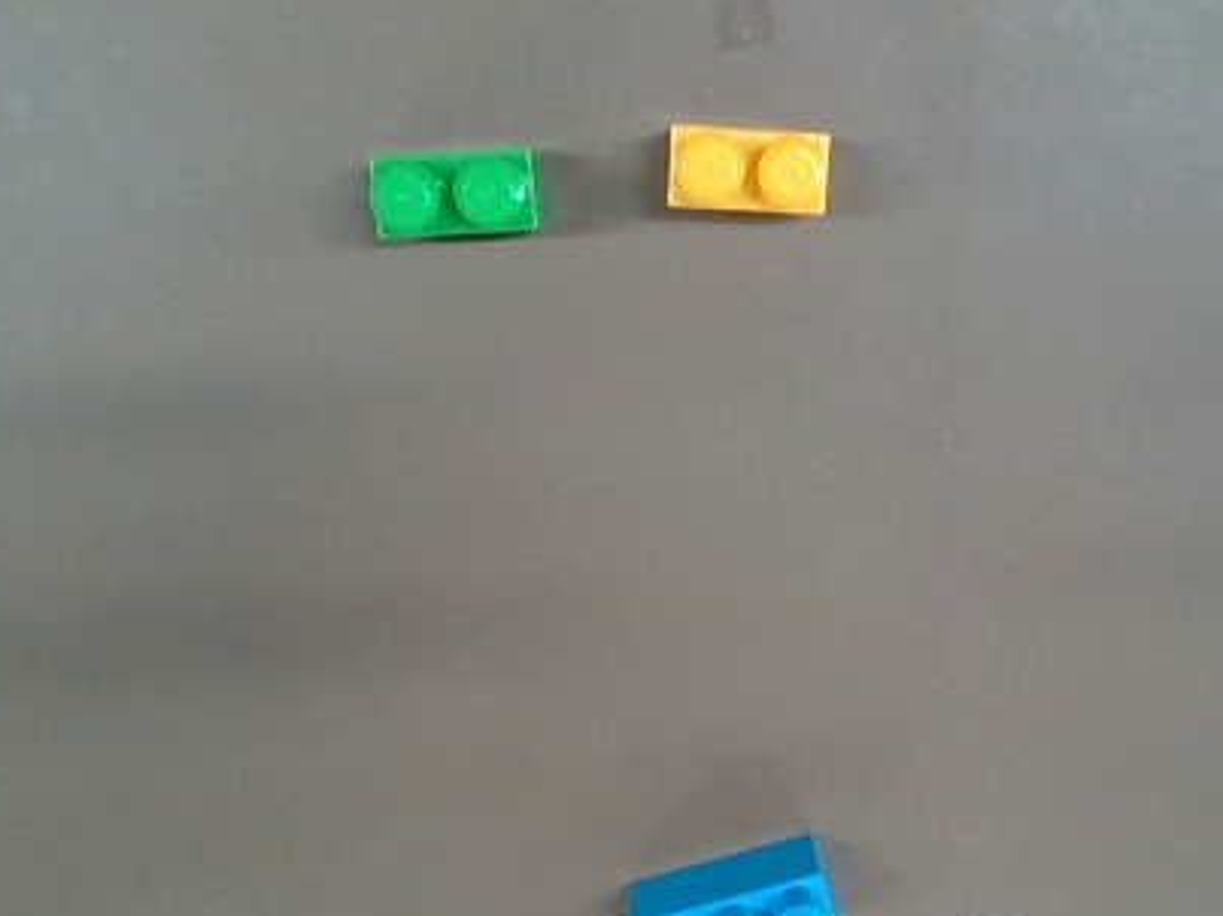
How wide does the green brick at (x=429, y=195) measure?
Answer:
About 3.2 centimetres, judging by the image.
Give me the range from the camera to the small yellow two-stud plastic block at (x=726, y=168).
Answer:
I'd say 44.7 centimetres.
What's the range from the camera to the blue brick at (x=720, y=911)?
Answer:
Maybe 54.0 centimetres.
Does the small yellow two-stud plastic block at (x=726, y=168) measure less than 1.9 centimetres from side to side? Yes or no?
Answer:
No
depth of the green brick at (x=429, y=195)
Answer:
It's roughly 44.2 centimetres from the lens.
